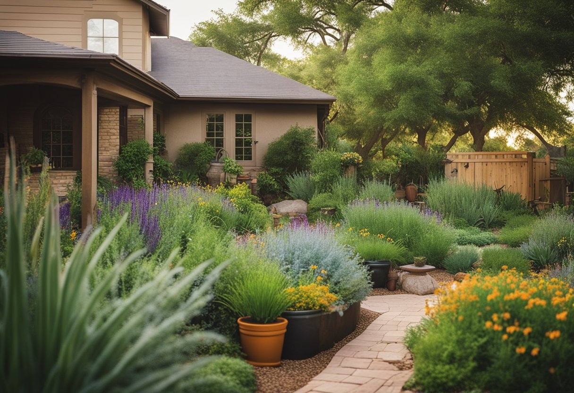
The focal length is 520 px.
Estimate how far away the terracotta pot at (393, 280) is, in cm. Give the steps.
Endpoints: (394, 270), (390, 291)
Actual span ≈ 29.2 cm
Span in pixels = √((394 − 390)² + (291 − 270)²) = 21 px
Depth = focal length × actual span ÷ span in pixels = 520 × 29.2 ÷ 21 = 723.0 cm
